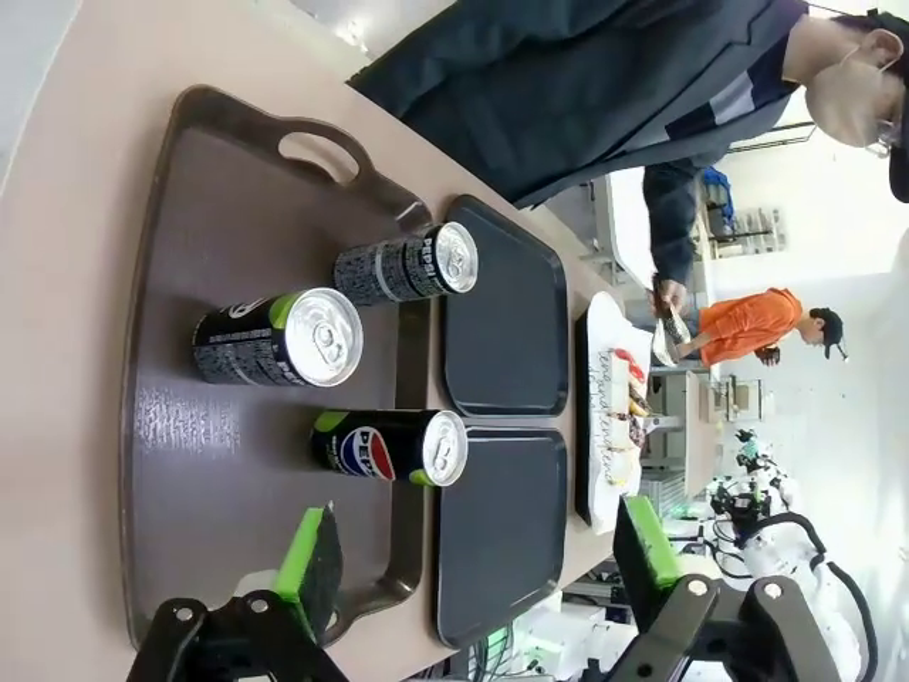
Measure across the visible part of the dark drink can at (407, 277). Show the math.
Actual span ≈ 4.5 cm
Edge pixels: (399, 239), (413, 299)
Span in the image = √((413 − 399)² + (299 − 239)²) = 62 px
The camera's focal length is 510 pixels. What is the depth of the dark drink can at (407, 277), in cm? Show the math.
Distance = focal length × actual span ÷ span in the image = 510 × 4.5 ÷ 62 = 37.0 cm
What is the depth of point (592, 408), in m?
0.82
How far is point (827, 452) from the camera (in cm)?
272.5
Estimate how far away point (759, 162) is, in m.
2.95
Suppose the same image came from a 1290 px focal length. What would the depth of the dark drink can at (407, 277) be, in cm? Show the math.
Distance = focal length × actual span ÷ span in the image = 1290 × 4.5 ÷ 62 = 93.6 cm
